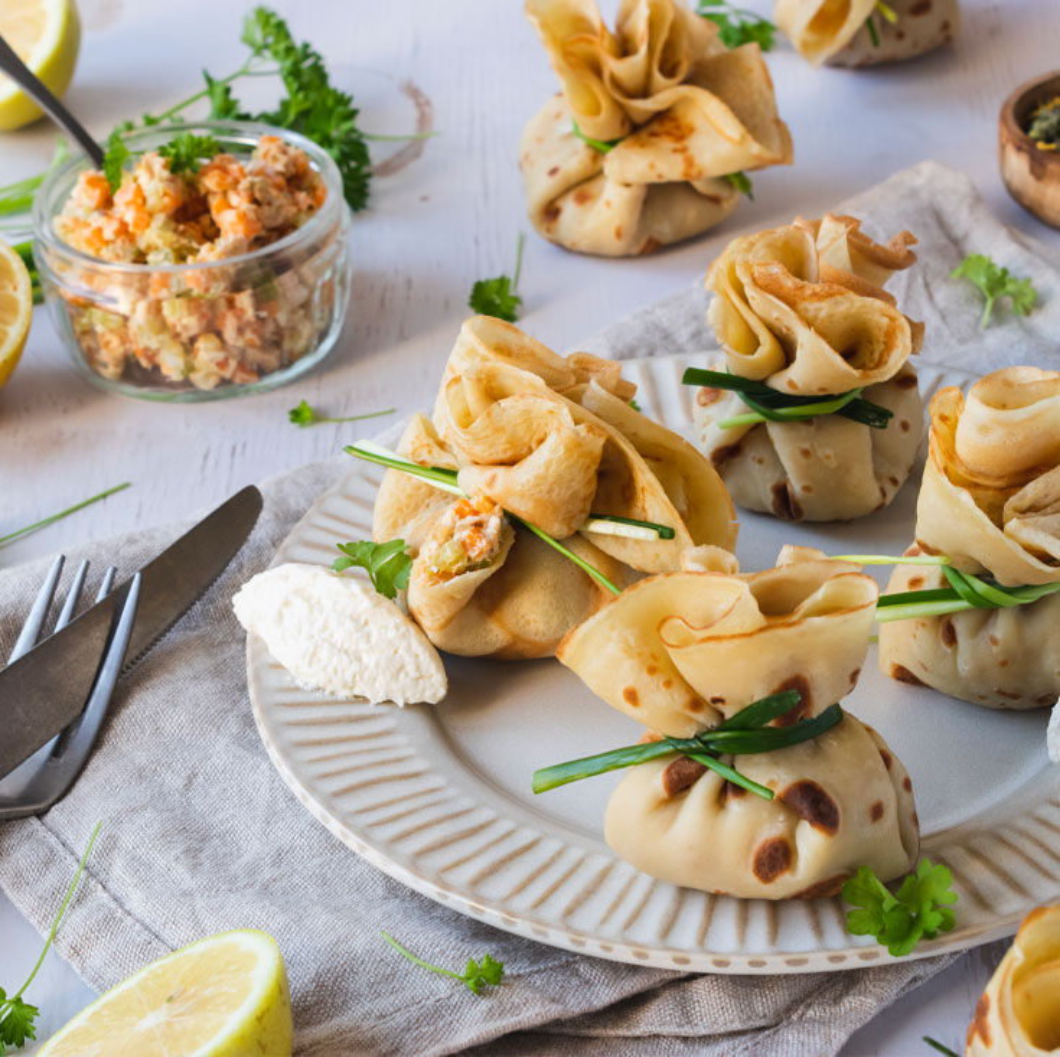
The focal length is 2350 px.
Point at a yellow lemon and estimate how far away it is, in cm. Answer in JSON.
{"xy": [192, 1007], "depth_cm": 54.4}
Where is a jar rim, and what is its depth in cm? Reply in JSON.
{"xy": [215, 130], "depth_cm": 86.6}
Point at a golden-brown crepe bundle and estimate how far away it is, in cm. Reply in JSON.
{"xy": [727, 640], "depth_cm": 54.0}
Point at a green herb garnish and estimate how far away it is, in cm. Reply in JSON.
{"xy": [705, 746], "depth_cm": 56.2}
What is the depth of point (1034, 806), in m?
0.589
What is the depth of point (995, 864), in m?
0.569
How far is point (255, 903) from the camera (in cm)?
60.4
